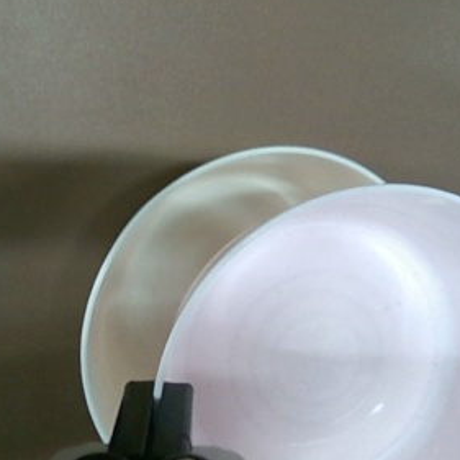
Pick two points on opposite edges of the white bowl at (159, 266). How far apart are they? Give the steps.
True size: about 11.0 cm
Edge pixels: (81, 364), (308, 150)
Size in the image = sqrt((308 - 81)^2 + (364 - 150)^2) = 312 px
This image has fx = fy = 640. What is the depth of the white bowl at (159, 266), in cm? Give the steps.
Distance = focal length * true size / size in the image = 640 * 11.0 / 312 = 22.6 cm
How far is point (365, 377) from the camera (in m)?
0.20
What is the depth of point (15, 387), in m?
0.22
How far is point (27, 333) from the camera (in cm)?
22.2
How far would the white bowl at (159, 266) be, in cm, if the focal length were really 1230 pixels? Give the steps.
Distance = focal length * true size / size in the image = 1230 * 11.0 / 312 = 43.4 cm
